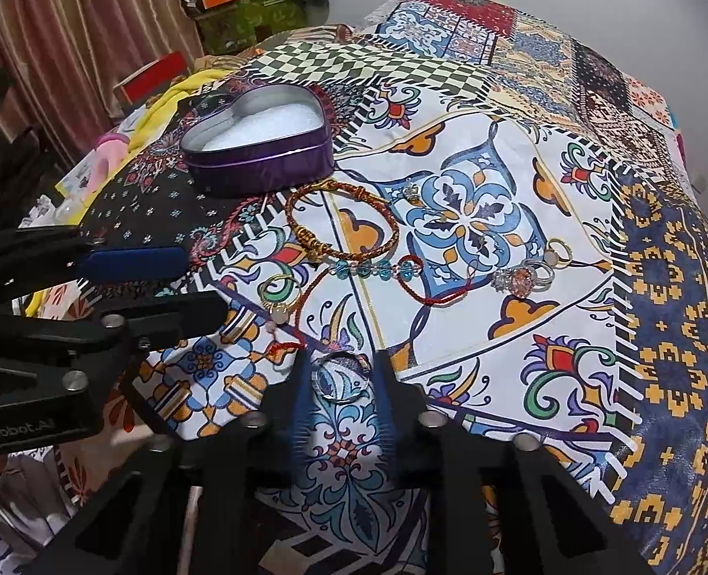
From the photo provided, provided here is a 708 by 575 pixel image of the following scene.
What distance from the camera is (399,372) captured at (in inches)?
4.83

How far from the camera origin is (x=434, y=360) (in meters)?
0.126

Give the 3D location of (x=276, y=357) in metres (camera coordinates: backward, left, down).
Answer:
(-0.125, 0.032, 0.029)

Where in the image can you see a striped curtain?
(69, 26)

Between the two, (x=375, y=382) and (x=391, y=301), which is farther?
(x=391, y=301)

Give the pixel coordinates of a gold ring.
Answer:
(279, 288)

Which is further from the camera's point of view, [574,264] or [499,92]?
[499,92]

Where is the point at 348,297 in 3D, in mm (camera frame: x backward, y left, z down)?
(-141, 2, 4)

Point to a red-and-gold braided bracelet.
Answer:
[320, 248]

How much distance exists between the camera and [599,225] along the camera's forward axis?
0.150 meters

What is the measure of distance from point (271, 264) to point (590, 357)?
0.154 metres

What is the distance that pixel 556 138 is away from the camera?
0.168m

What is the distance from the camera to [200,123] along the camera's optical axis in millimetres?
175

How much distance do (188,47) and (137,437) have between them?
190.9 centimetres

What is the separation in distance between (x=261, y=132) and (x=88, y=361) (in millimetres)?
173

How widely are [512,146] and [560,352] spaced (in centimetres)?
13.3

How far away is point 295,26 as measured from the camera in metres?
1.226

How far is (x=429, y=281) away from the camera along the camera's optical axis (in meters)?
0.146

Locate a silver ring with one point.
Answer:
[340, 377]

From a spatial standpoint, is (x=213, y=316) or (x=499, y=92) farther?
(x=499, y=92)

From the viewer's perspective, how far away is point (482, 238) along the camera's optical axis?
0.527 feet

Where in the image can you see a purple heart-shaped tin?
[256, 137]
